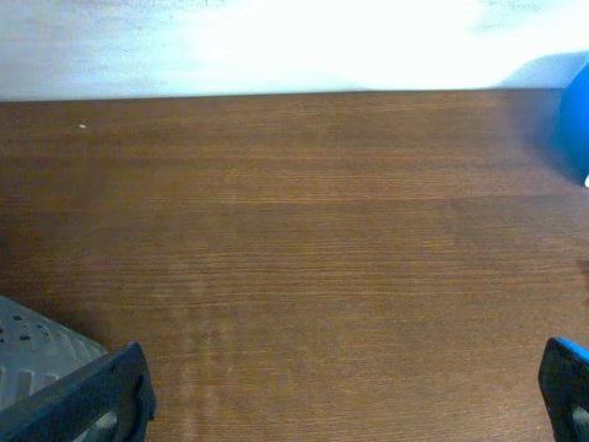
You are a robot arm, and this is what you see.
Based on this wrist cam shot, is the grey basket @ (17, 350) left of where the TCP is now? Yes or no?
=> yes
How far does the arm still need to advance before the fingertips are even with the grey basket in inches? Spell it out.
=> four inches
